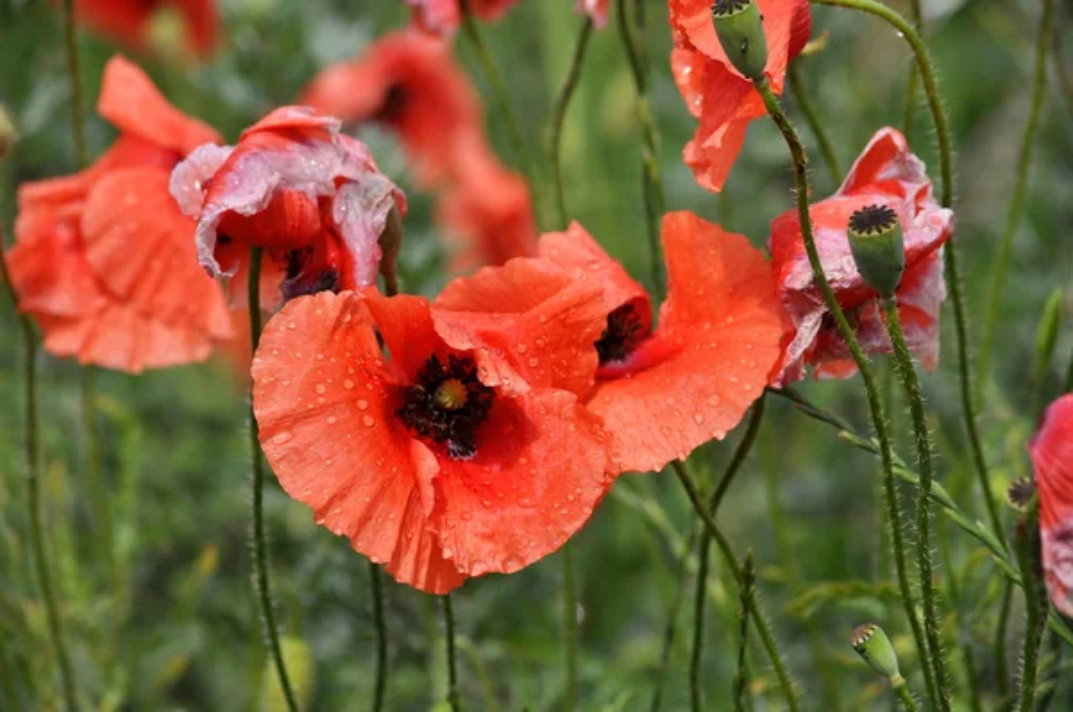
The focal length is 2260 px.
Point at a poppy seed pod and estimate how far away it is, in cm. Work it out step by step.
Position in the image: (878, 247)
Endpoints: (870, 206), (887, 297)
Size in pixels = √((887 - 870)² + (297 - 206)²) = 93 px
True size ≈ 1.6 cm
Distance from the camera = focal length × true size / size in pixels = 2260 × 1.6 / 93 = 38.9 cm
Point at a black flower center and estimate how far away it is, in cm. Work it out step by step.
Position in the image: (447, 405)
Endpoints: (435, 355), (456, 458)
Size in pixels = √((456 - 435)² + (458 - 355)²) = 105 px
True size ≈ 2.1 cm
Distance from the camera = focal length × true size / size in pixels = 2260 × 2.1 / 105 = 45.2 cm
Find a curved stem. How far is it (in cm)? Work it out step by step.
Position in the image: (923, 489)
Endpoints: (891, 299), (945, 707)
Size in pixels = √((945 - 891)² + (707 - 299)²) = 412 px
True size ≈ 7.4 cm
Distance from the camera = focal length × true size / size in pixels = 2260 × 7.4 / 412 = 40.6 cm
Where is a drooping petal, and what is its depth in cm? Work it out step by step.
Position in the image: (346, 435)
Endpoints: (285, 306), (424, 589)
Size in pixels = √((424 - 285)² + (589 - 306)²) = 315 px
True size ≈ 5.9 cm
Distance from the camera = focal length × true size / size in pixels = 2260 × 5.9 / 315 = 42.3 cm
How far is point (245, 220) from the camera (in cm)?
44.9
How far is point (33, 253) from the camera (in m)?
0.557
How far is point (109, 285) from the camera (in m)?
0.540
